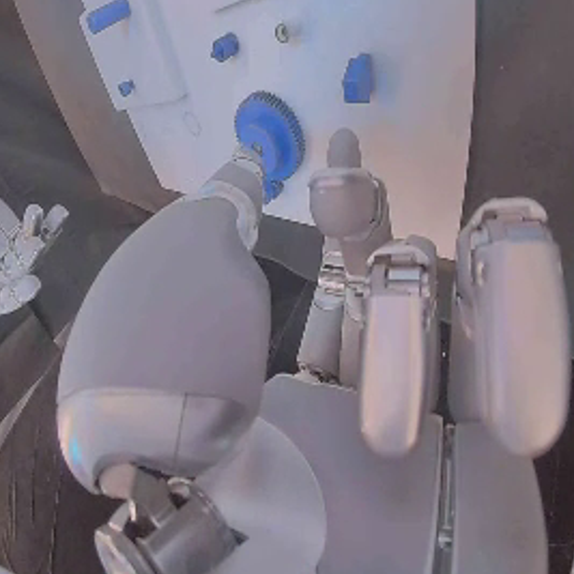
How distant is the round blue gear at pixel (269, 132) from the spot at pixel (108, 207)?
1.195 metres
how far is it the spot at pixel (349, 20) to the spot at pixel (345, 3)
0.008 metres
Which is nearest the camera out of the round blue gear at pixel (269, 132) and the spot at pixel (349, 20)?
the spot at pixel (349, 20)
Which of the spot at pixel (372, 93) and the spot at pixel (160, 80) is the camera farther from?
the spot at pixel (160, 80)
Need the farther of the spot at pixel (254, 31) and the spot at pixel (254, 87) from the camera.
the spot at pixel (254, 87)
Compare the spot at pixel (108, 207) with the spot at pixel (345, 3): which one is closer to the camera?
the spot at pixel (345, 3)
